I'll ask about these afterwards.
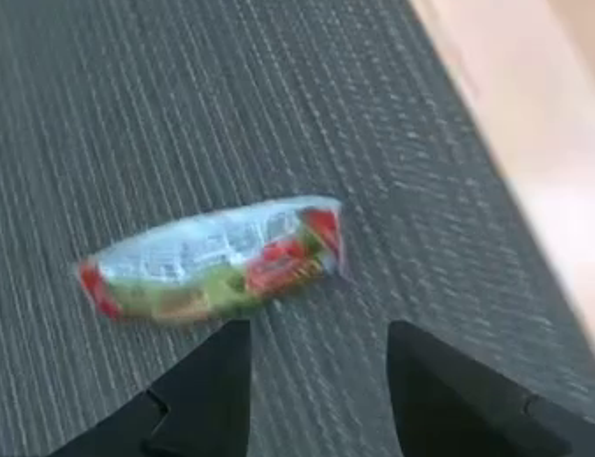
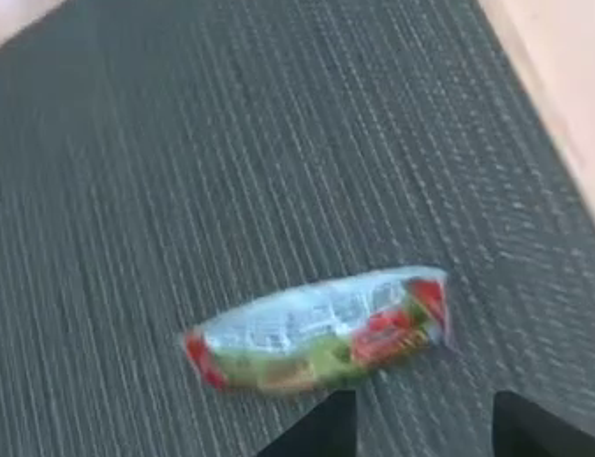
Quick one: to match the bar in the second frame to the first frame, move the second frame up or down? up
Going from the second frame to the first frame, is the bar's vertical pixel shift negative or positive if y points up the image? positive
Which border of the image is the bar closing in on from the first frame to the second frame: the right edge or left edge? right edge
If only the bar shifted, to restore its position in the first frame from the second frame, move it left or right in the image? left
